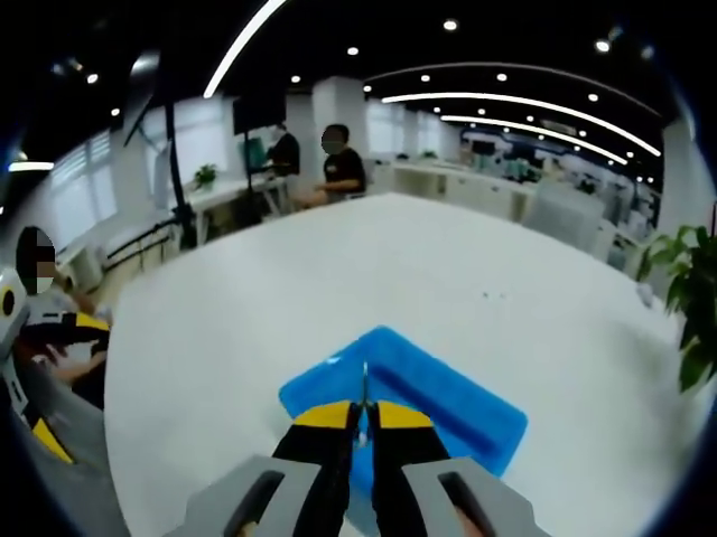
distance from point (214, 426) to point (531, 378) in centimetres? 35.6
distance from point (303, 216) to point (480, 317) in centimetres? 64.2
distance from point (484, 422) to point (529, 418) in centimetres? 7.5
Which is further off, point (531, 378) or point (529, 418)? point (531, 378)
